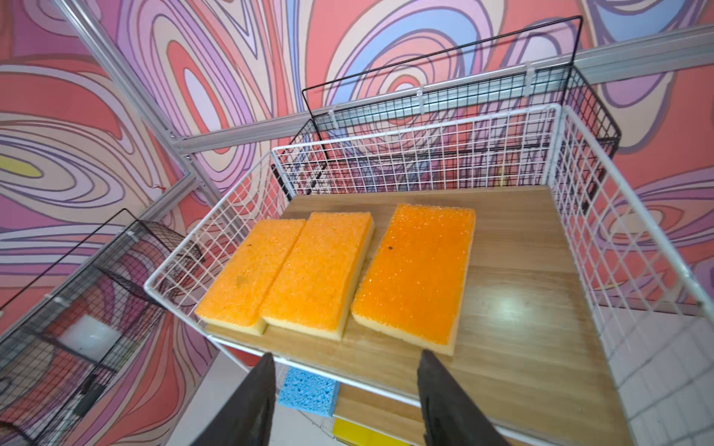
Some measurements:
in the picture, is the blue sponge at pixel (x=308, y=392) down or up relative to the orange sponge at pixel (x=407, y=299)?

down

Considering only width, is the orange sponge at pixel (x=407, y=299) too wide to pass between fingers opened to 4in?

nope

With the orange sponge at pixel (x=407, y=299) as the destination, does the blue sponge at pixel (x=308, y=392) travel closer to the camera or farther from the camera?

closer

